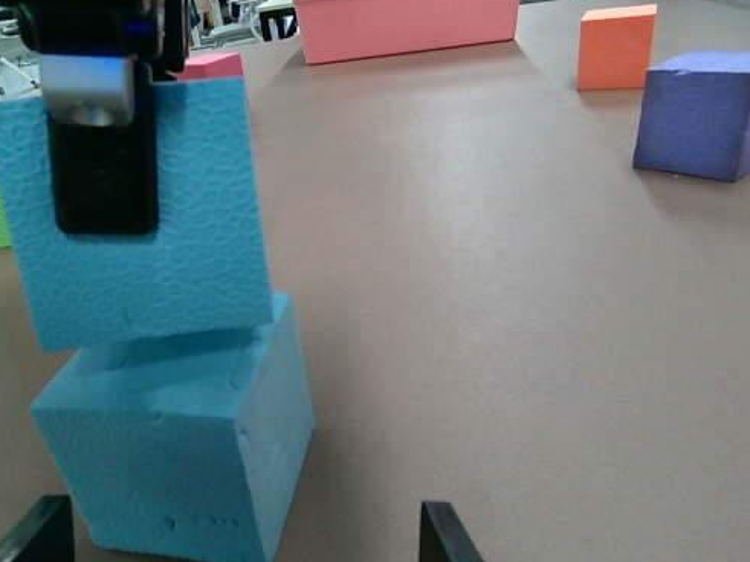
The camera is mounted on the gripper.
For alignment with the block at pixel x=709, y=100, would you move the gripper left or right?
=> right
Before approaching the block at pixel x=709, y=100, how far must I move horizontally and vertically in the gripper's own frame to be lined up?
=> 25.1 centimeters to the right / 15.1 centimeters up
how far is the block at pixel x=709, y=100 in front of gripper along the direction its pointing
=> about 18.6 centimeters
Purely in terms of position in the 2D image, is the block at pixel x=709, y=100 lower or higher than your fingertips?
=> higher
